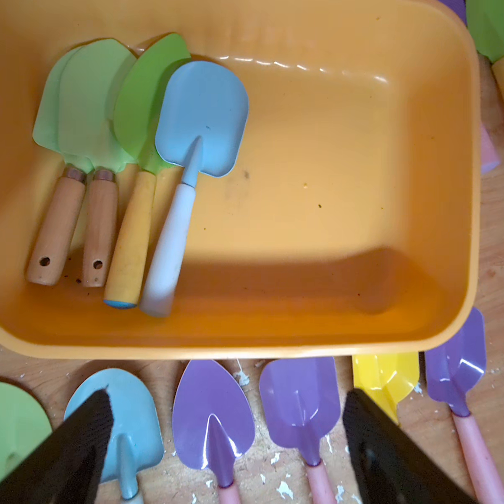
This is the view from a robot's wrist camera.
1. how much do i slide the jaws over and up or down so they're lined up on the purple shovel at (213,422)
Measure in cm. Reply in plain English.
About 1.0 cm left and 15.7 cm down.
2. If we only count the gripper's forward direction, how far is the purple shovel at (213,422) from the fingertips? Measure in cm. Reply in plain English.
The purple shovel at (213,422) is 9.4 cm ahead.
3. What forward distance along the approach axis separates the fingertips from the pale handle at (169,254)? Measure in cm. Reply in plain English.
Around 13.7 cm forward.
4. How far left or right should I steer the arm to line up with the pale handle at (169,254)? Measure in cm. Reply in plain English.
It comes to 4.5 cm left.
